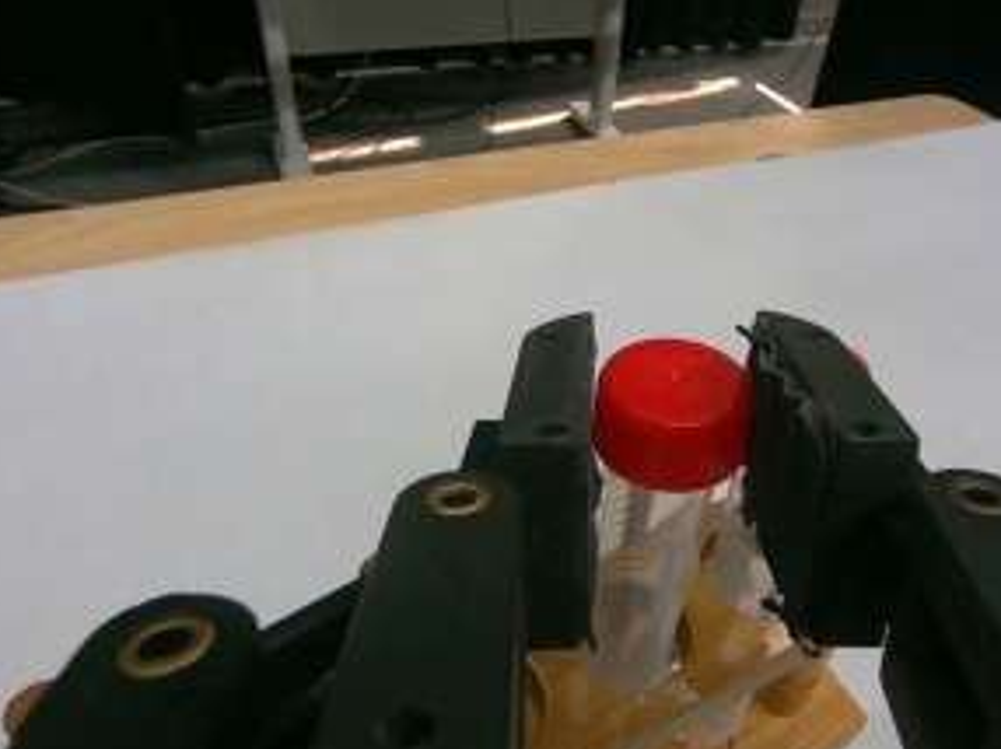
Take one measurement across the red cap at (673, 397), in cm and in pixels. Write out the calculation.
Actual span ≈ 2.0 cm
Endpoints: (673, 341), (673, 491)
Span in the image = 491 - 341 = 150 px
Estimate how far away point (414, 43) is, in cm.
164.3
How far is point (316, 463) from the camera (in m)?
0.27
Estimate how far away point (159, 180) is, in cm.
160.6
